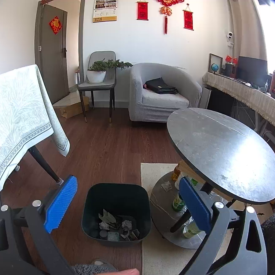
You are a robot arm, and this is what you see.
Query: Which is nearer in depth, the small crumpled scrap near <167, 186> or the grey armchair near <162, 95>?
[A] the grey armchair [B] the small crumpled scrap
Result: B
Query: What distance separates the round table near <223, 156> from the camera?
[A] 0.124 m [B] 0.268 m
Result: B
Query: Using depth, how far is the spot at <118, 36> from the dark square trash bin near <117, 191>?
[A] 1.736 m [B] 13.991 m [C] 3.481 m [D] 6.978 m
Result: A
